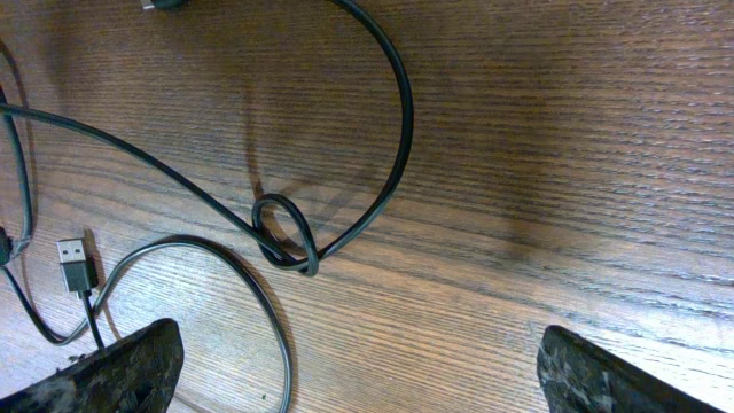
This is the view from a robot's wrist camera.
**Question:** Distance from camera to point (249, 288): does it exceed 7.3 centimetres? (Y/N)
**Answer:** Y

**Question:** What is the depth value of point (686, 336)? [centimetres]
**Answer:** Roughly 10.6 centimetres.

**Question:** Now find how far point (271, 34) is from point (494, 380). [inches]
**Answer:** 5.9 inches

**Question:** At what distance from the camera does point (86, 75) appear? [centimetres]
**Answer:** The depth is 18.1 centimetres.

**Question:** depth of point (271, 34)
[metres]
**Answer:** The depth is 0.138 metres.

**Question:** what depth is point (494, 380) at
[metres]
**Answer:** It's about 0.132 metres away.

